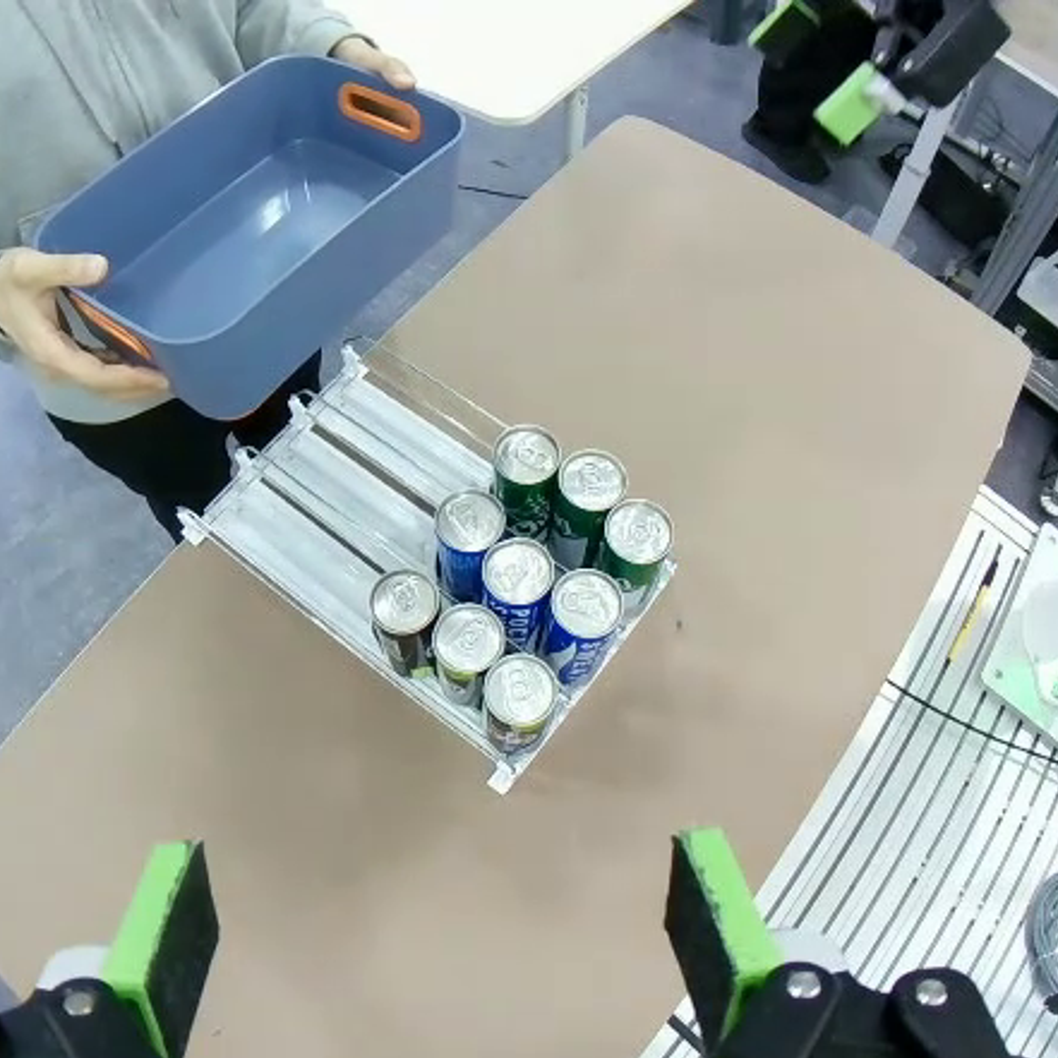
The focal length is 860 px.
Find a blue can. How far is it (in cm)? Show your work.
Pixel: (586, 600)
Opposite edges: (550, 625), (614, 633)
Size in the image = √((614 − 550)² + (633 − 625)²) = 64 px
True size ≈ 4.6 cm
Distance = focal length × true size / size in the image = 860 × 4.6 / 64 = 61.8 cm
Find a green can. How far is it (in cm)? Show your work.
Pixel: (526, 457)
Opposite edges: (495, 482), (555, 482)
Size in the image = 555 − 495 = 60 px
True size ≈ 4.5 cm
Distance = focal length × true size / size in the image = 860 × 4.5 / 60 = 64.5 cm
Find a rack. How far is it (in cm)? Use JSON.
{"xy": [329, 509], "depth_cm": 78.4}
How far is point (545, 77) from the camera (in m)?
1.03
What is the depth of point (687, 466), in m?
0.79
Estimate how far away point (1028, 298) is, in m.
1.64
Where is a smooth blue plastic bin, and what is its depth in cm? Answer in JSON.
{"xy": [260, 217], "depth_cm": 65.6}
